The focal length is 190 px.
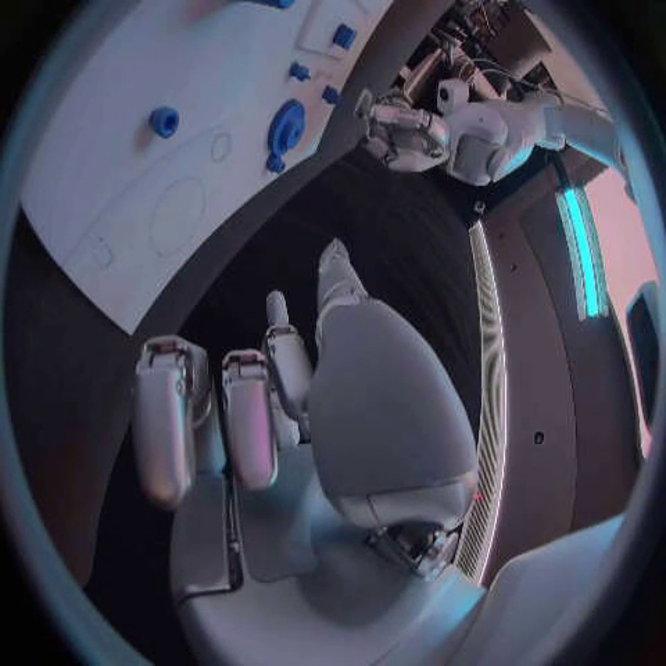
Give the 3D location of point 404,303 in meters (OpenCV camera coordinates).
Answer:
(0.390, -0.122, 0.905)

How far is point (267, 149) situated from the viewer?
7.17 inches

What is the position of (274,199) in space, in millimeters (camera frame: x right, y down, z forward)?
(-103, -204, 312)

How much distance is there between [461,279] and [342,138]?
145.4cm

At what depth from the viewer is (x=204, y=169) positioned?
0.12 meters

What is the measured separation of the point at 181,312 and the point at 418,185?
6.969ft

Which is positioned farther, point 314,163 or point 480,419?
point 480,419

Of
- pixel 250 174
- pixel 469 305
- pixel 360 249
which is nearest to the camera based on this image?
pixel 250 174

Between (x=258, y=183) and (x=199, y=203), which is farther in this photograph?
(x=258, y=183)

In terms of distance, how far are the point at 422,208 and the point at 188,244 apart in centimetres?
176.8

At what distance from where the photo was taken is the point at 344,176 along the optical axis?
1.01 metres

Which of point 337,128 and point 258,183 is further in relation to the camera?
point 337,128

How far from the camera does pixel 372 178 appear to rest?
3.812ft

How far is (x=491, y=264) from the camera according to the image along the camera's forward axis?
4.952ft

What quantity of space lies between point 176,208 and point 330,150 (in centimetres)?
43.7

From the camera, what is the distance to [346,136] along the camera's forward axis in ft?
1.37

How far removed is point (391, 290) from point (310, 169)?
64.1 centimetres

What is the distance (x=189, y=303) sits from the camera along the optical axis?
23.1 cm

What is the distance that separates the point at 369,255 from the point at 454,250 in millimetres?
1178

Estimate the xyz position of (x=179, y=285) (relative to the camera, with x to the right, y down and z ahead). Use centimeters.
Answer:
(-18.4, -4.7, 18.5)

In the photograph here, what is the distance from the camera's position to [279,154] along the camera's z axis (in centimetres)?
19.3

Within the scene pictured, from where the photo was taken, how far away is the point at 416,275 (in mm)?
1025

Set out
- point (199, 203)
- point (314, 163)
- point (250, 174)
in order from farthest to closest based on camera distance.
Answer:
1. point (314, 163)
2. point (250, 174)
3. point (199, 203)
